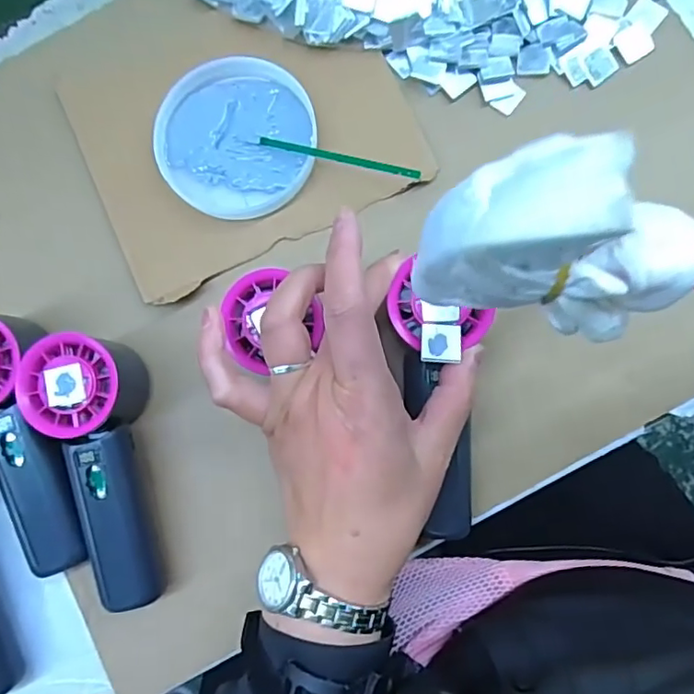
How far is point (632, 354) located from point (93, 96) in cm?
38.3

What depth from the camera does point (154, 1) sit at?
38.0 cm

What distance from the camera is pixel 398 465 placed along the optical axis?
25.2 centimetres

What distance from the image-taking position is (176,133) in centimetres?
36.7

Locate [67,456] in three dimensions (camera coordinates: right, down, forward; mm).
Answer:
(-157, 61, 319)

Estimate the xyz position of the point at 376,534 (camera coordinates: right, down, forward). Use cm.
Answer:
(1.3, 8.3, 25.2)

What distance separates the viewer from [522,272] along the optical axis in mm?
174

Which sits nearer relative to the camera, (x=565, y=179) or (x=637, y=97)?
(x=565, y=179)

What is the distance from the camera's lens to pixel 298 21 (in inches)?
14.16

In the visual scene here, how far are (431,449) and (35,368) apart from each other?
21.9cm

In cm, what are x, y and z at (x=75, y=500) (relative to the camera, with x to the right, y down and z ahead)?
(-15.3, 8.6, 32.0)

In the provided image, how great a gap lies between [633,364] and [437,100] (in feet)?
0.675

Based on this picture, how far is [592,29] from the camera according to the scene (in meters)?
0.361

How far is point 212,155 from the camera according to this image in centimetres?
36.8

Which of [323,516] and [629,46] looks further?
[629,46]

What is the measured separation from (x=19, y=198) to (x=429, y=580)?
372 millimetres

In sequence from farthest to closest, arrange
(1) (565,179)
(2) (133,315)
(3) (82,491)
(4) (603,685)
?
1. (2) (133,315)
2. (3) (82,491)
3. (4) (603,685)
4. (1) (565,179)

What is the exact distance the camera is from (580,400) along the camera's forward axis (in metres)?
0.359

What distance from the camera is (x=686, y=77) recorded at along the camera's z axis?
0.360 meters

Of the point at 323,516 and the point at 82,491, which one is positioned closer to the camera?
the point at 323,516

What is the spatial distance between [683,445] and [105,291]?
3.398 feet

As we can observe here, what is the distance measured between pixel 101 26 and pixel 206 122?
0.101 metres

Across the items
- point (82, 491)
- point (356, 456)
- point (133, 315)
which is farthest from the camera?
point (133, 315)
